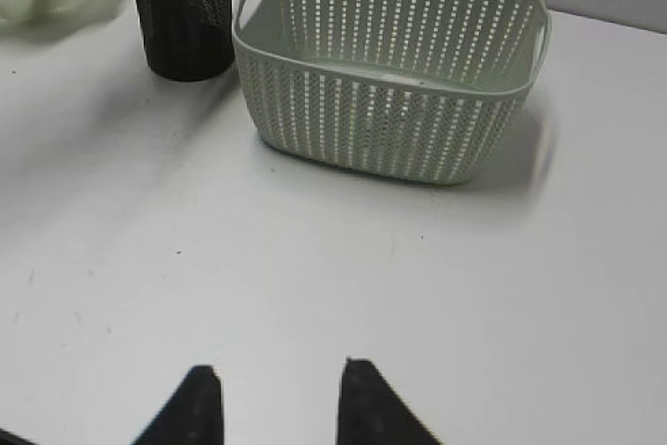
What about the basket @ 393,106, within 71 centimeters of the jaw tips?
yes
